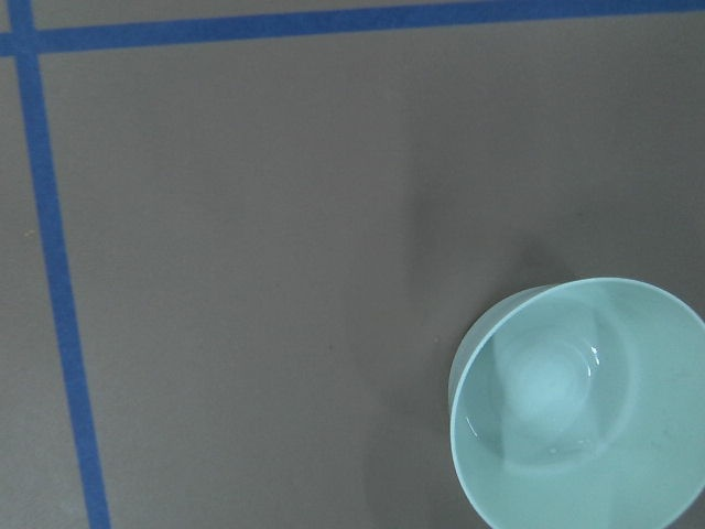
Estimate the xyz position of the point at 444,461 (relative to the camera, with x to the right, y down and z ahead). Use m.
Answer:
(0.046, 0.097, 0.255)

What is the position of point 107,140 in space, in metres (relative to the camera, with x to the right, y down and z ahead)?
(-0.107, -0.055, 0.223)

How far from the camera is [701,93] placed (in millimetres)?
240

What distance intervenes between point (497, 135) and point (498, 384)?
4.63 inches

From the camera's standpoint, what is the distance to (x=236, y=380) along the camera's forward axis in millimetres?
241

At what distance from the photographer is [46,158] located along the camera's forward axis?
22.2 cm

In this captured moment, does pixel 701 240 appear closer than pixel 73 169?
No

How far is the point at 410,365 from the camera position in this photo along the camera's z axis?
0.246m

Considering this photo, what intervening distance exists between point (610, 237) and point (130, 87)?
0.756 ft

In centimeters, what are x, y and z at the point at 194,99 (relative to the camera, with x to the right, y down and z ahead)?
(-6.9, -7.3, 22.4)

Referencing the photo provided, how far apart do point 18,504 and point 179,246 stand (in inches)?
5.76

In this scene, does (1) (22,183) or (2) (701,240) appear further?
(2) (701,240)

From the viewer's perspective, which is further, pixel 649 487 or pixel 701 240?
pixel 701 240

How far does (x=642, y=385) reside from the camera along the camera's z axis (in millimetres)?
239

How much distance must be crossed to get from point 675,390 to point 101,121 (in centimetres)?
28.0

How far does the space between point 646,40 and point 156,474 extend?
30.7 centimetres

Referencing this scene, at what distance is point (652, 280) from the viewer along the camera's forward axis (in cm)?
25.0

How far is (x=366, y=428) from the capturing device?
249 mm

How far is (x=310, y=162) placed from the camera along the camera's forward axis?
231 millimetres

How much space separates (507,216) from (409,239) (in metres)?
0.048

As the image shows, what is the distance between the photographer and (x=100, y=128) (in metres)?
0.222
